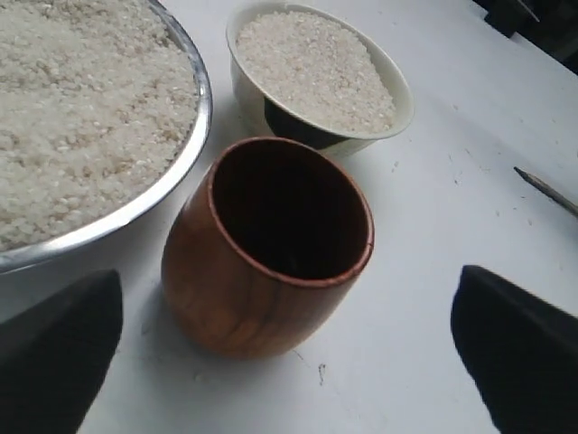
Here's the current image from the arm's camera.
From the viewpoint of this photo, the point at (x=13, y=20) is 9 inches away.
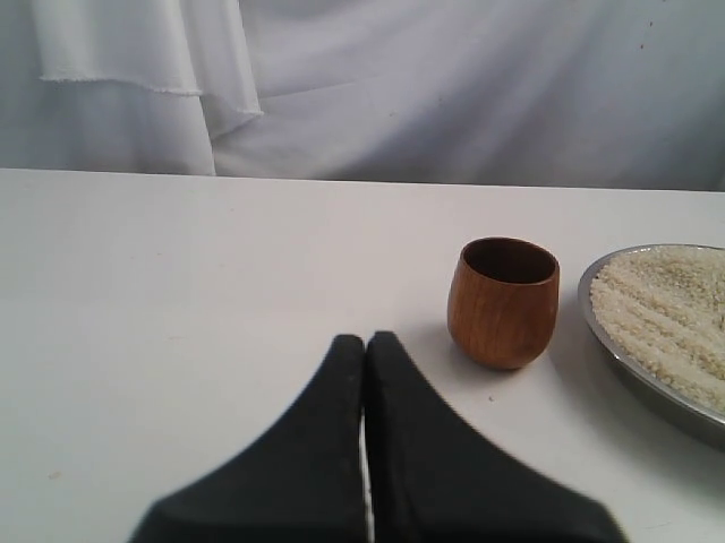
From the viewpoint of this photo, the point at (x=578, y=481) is 13 inches away.
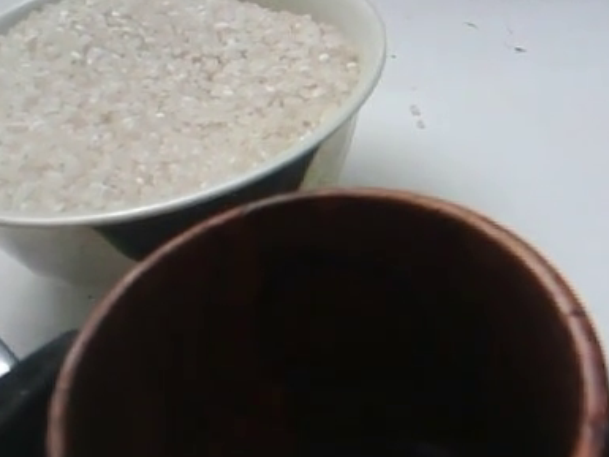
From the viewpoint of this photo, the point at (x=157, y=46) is 9 inches away.
